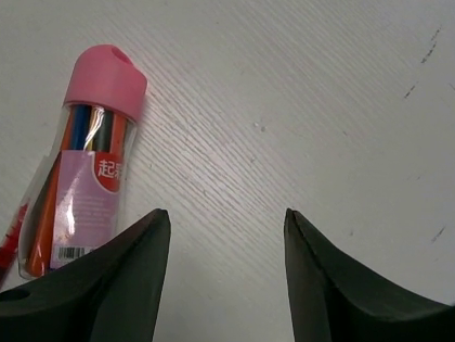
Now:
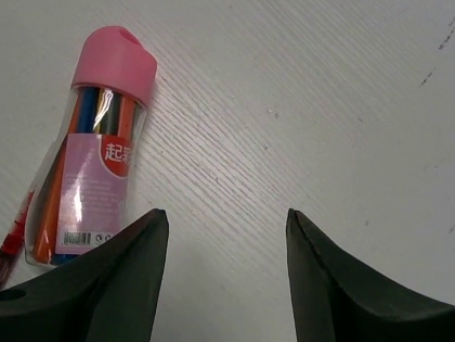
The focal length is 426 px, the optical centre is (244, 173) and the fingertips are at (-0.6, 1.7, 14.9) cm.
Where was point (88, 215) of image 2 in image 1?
[81, 230]
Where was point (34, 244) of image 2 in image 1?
[27, 258]
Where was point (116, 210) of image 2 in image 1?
[109, 224]
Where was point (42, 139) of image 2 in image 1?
[33, 154]
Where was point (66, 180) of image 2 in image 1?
[60, 196]
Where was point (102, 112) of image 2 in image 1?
[94, 129]
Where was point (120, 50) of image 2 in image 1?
[112, 69]
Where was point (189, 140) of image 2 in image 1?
[177, 154]
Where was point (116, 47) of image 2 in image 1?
[108, 66]
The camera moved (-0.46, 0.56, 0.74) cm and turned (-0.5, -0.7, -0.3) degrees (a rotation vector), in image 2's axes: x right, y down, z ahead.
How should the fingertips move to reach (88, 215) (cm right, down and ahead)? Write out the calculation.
In image 1: (81, 230)
Lens distortion: small
Without the rotation = (81, 230) rotated by (0.5, 0.7, 0.3) degrees = (87, 225)
Shift in y = 225 − 215 = 10 px
Pixels from centre = 225 − 173 = 52 px
Depth = (focal length × move down − pixels from centre × move ahead) ÷ shift = (426 × 0.56 − 52 × 0.74) ÷ 10 = (238.56 − 38.48) ÷ 10 = 200.08 ÷ 10 = 20.0 cm
Right of the camera = (x − centre x) × depth ÷ focal length = (88 − 244) × 20.0 ÷ 426 = -7.3 cm
Down from the camera = (y − centre y) × depth ÷ focal length = (215 − 173) × 20.0 ÷ 426 = 2.0 cm
From the fingertips = (right, down, depth) − fingertips = (-7.3, 2.0, 20.0) − (-0.6, 1.7, 14.9) = (-6.7, 0.3, 5.1) cm
If I closed now, would that point be between the fingertips? no
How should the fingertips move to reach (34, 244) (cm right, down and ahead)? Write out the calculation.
In image 1: (27, 258)
Lens distortion: small
Without the rotation = (27, 258) rotated by (0.5, 0.7, 0.3) degrees = (33, 253)
Shift in y = 253 − 244 = 9 px, too small to triangulate
Depth by eye ≈ 20.5 cm
Right of the camera = (x − centre x) × depth ÷ focal length = (34 − 244) × 20.5 ÷ 426 = -10.1 cm
Down from the camera = (y − centre y) × depth ÷ focal length = (244 − 173) × 20.5 ÷ 426 = 3.4 cm
From the fingertips = (right, down, depth) − fingertips = (-10.1, 3.4, 20.5) − (-0.6, 1.7, 14.9) = (-9.5, 1.7, 5.6) cm
If I closed now, would that point be between the fingertips? no
